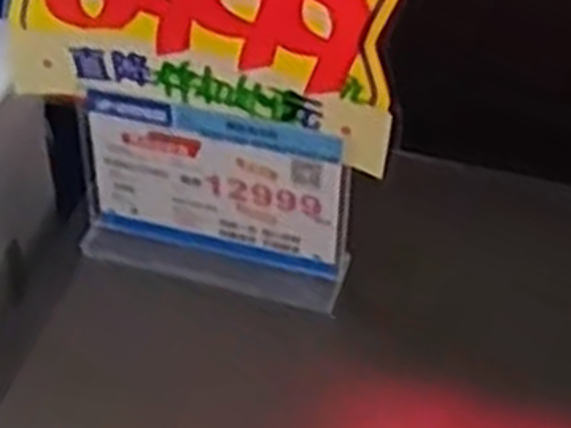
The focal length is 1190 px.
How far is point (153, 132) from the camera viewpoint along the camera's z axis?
63.2cm

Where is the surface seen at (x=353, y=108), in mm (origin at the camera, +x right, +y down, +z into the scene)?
(33, -51, 583)

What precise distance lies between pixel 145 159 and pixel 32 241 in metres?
0.21

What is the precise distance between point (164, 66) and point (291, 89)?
0.07 m

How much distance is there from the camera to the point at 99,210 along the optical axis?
0.68m

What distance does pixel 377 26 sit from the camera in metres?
0.54

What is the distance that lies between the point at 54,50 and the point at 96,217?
0.11 m

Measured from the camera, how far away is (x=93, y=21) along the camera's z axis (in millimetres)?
590

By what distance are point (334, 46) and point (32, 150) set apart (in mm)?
310

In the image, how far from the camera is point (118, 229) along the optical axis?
682mm

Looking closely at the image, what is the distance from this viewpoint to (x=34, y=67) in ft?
2.05

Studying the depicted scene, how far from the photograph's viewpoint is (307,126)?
1.962 ft

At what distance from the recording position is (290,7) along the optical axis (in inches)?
21.67

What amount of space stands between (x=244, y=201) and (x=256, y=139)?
4.5 cm

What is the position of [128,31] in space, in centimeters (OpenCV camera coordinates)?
(-7.8, -9.0, 59.0)

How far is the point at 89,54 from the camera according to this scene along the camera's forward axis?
0.61 meters

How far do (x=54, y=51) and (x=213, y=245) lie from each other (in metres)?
0.14

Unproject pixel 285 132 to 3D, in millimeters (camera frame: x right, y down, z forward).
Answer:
(0, -41, 607)
